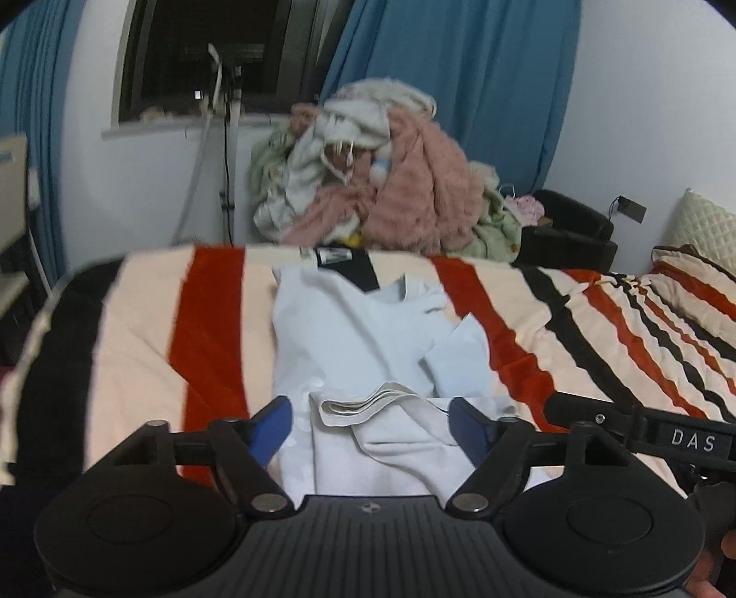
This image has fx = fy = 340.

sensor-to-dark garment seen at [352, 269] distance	54 centimeters
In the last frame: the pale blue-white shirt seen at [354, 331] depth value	38 centimeters
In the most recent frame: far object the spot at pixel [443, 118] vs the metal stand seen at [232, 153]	the spot at pixel [443, 118]
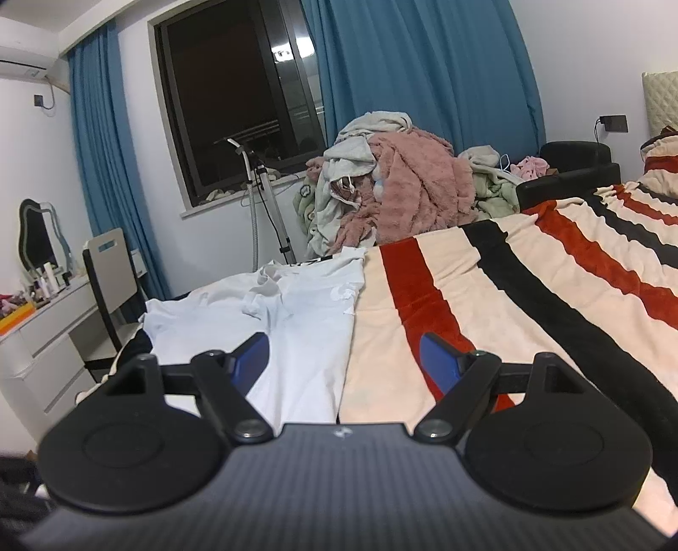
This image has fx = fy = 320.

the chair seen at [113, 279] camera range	120 centimeters
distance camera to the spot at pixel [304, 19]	156 centimeters
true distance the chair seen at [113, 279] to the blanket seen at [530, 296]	160 centimeters
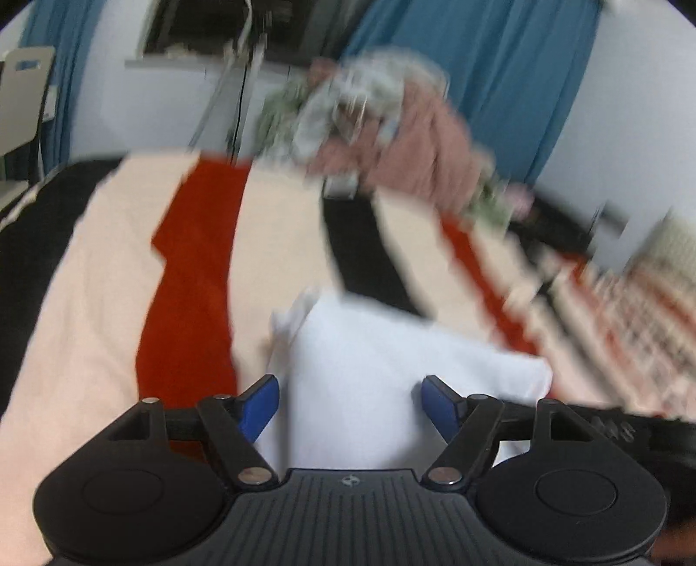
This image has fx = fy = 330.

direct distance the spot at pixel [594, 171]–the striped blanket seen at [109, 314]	211 centimeters
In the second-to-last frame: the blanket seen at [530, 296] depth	46 centimeters
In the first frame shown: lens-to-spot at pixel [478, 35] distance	123 centimeters
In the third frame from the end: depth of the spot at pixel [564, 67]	139 centimeters
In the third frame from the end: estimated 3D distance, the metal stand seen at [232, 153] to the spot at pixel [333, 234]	49 centimeters
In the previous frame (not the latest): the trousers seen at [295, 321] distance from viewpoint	53 centimeters
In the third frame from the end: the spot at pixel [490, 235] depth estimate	128 centimeters
